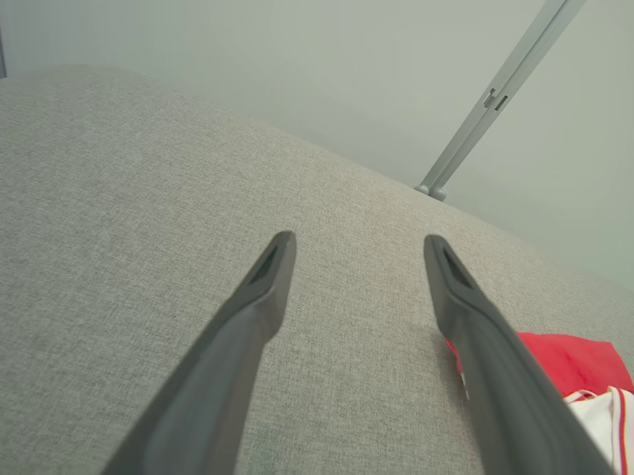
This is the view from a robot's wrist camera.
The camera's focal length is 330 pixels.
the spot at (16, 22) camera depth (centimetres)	61.8
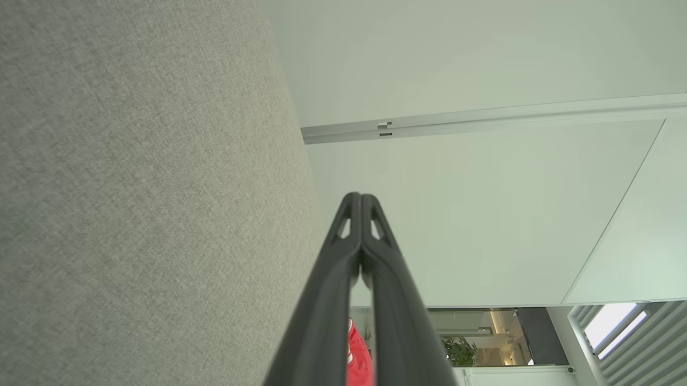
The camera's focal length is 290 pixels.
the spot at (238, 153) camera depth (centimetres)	23.9
